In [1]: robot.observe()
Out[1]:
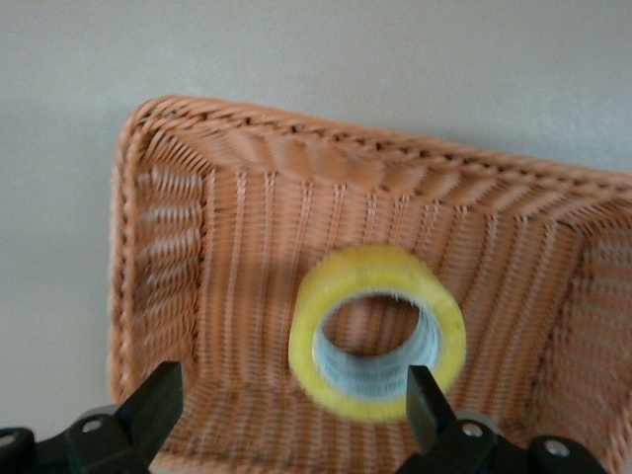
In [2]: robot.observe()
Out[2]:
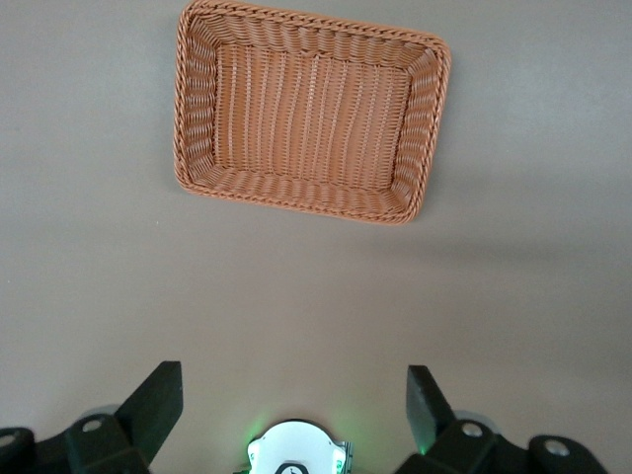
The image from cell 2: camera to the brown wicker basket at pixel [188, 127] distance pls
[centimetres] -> 52.4cm.
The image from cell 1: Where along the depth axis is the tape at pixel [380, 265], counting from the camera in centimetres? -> 23.7cm.
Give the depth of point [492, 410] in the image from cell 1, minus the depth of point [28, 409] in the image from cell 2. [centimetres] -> -40.9cm.
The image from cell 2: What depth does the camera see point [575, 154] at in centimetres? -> 55.3cm.
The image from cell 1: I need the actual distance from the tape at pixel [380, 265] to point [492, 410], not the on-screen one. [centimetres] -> 17.9cm.
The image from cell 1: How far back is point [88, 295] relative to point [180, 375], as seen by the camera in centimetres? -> 14.0cm.
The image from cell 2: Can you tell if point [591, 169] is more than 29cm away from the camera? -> Yes.
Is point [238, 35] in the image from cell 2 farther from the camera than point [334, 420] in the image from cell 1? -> Yes.
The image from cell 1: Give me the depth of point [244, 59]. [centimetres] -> 25.0cm.
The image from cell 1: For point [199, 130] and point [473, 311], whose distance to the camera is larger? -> Point [473, 311].
